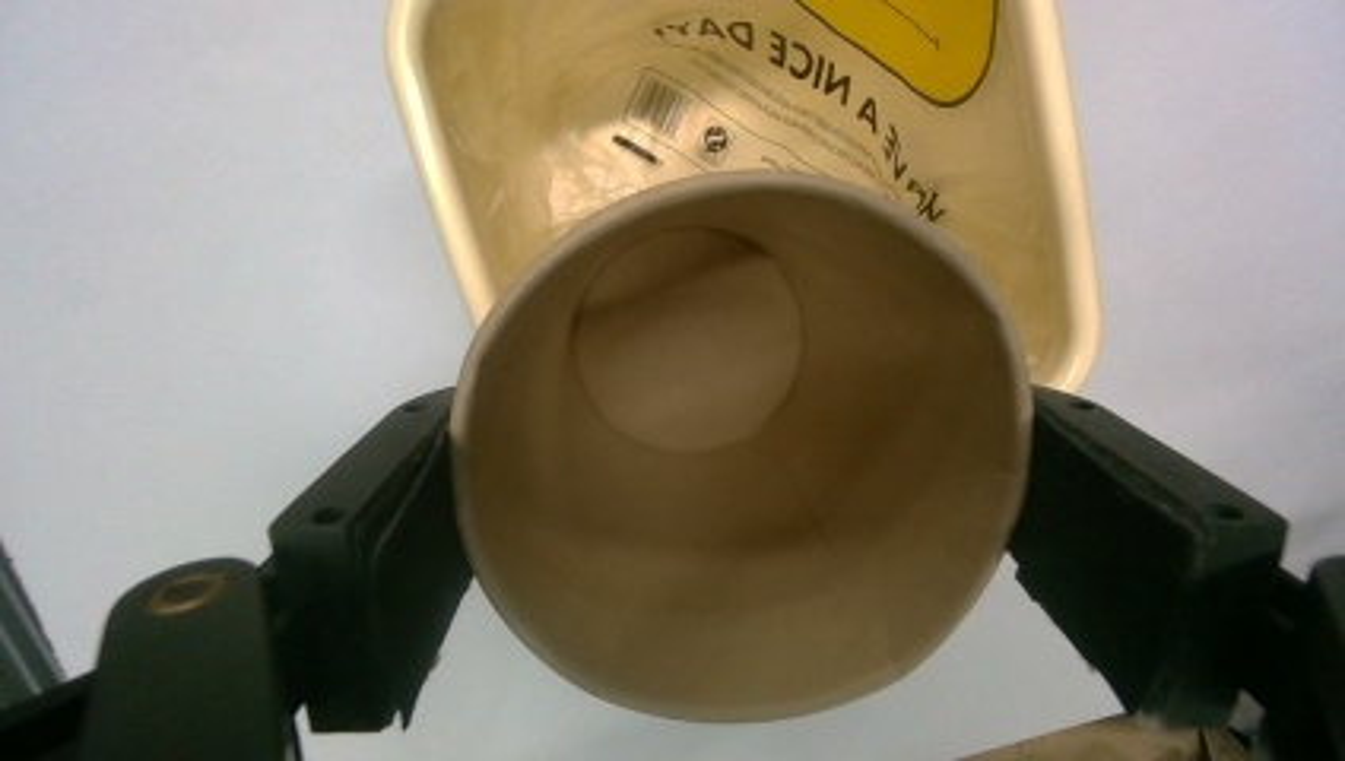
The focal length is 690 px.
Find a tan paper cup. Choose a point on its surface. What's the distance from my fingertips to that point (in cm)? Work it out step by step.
Where the fingertips would meet: at (731, 426), depth ~ 11.4 cm
Tan paper cup: at (743, 404), depth ~ 16.5 cm
Ahead = object depth - fingertip depth = 16.5 - 11.4 = 5.1 cm
Right of the fingertips ~ 0.7 cm
Down from the fingertips ~ -0.2 cm
Straight-line distance = sqrt(ahead**2 + right**2 + down**2) = sqrt(5.1**2 + 0.7**2 + (-0.2)**2) = 5.2 cm
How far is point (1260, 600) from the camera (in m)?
0.065
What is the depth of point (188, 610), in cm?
5.8
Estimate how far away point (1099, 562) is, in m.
0.077
